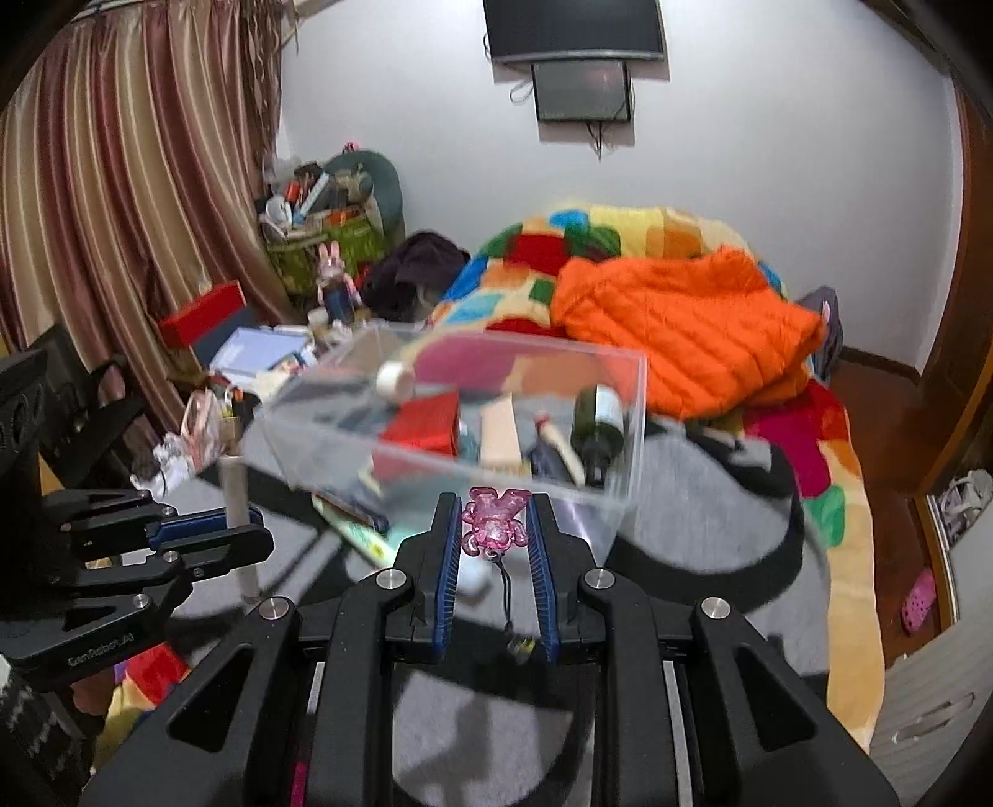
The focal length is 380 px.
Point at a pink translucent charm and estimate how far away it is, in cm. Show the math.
Location: (491, 522)
Opposite edges: (493, 557), (496, 492)
Apparent size = sqrt((496 - 493)^2 + (557 - 492)^2) = 65 px
Physical size ≈ 2.2 cm
Distance = focal length * physical size / apparent size = 380 * 2.2 / 65 = 12.9 cm
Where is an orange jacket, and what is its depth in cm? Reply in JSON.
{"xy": [722, 342], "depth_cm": 45.6}
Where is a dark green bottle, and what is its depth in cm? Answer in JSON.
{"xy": [597, 416], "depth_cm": 27.4}
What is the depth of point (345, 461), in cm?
23.5
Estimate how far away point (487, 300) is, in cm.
77.1
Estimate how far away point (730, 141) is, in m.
1.06
